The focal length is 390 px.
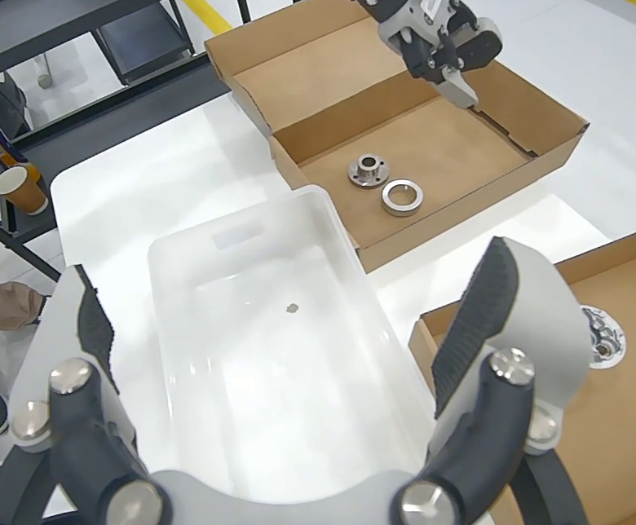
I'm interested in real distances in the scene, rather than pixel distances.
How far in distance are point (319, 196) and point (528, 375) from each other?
1.142ft

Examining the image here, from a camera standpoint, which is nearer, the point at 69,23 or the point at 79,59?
the point at 69,23

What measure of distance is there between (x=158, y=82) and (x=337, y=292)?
0.866 meters

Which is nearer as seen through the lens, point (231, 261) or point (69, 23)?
point (231, 261)

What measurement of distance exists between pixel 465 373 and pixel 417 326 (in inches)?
11.42

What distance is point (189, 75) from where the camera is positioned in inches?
38.94

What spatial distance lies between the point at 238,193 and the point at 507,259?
0.475m

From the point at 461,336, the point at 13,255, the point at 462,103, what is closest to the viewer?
the point at 461,336

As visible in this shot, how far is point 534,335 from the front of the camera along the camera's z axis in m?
0.081

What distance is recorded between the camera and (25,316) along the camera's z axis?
113.1 cm

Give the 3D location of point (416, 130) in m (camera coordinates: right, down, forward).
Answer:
(0.138, -0.182, 0.554)

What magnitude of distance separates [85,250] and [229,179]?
0.212m

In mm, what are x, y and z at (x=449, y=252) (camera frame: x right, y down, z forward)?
(149, -7, 463)

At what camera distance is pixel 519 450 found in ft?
0.232

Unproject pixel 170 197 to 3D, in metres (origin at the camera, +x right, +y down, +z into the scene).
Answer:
(-0.210, -0.085, 0.540)

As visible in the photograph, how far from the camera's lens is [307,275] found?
46.5 cm

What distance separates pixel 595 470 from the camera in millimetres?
349

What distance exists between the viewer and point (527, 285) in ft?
0.281

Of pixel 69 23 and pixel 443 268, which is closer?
pixel 443 268

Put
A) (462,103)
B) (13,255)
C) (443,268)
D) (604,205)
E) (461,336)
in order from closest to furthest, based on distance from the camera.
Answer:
1. (461,336)
2. (462,103)
3. (443,268)
4. (604,205)
5. (13,255)

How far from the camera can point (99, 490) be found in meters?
0.065

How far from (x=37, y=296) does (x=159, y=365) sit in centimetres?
101.8

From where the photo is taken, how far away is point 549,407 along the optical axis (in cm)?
8.3
